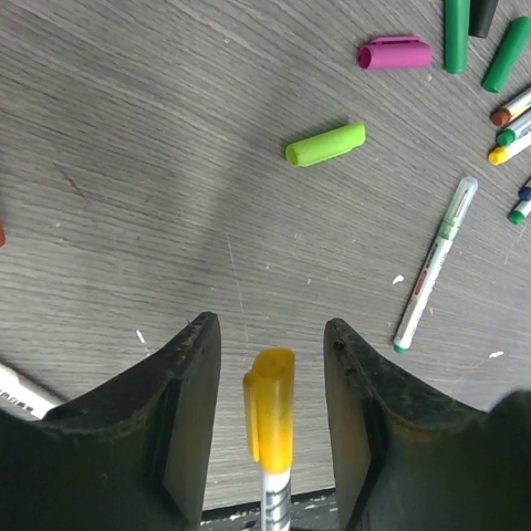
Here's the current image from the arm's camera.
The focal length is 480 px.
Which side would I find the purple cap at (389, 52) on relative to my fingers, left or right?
right
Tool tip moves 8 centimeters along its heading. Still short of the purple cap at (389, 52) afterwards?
yes
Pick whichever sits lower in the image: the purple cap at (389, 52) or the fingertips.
the fingertips
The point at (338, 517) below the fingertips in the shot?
yes
